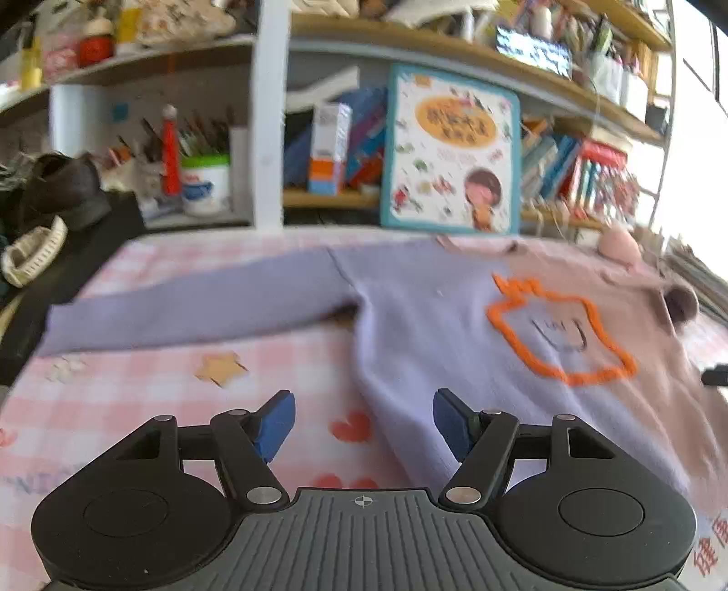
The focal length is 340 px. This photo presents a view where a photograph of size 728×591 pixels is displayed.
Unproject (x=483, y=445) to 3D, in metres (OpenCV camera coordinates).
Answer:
(0.030, 0.034, 0.078)

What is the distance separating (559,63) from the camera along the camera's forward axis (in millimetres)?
424

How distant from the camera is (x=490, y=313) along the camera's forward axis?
297 mm

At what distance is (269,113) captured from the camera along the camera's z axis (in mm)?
391

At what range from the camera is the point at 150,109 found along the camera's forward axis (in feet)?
1.79

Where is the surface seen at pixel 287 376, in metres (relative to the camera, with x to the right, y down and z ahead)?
(-0.052, 0.042, 0.222)

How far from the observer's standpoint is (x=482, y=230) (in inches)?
20.56

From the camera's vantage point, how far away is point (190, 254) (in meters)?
0.38

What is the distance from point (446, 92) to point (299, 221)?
0.33 metres

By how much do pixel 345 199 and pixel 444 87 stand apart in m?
0.26

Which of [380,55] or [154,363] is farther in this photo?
[380,55]

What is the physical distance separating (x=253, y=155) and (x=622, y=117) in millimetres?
755

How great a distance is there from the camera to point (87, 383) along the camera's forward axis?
18.3cm

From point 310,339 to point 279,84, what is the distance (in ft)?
1.16

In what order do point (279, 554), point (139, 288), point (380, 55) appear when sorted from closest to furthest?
point (279, 554), point (139, 288), point (380, 55)

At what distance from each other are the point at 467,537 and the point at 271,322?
0.24 m

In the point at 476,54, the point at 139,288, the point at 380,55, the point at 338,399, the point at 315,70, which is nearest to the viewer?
the point at 338,399

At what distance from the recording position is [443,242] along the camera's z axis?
46.3 cm

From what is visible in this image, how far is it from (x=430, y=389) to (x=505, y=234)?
421mm

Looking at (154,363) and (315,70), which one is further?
(315,70)

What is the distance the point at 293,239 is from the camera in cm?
44.0

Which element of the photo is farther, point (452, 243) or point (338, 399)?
point (452, 243)

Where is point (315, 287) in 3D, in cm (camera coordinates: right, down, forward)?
(-4.6, -2.4, 31.1)
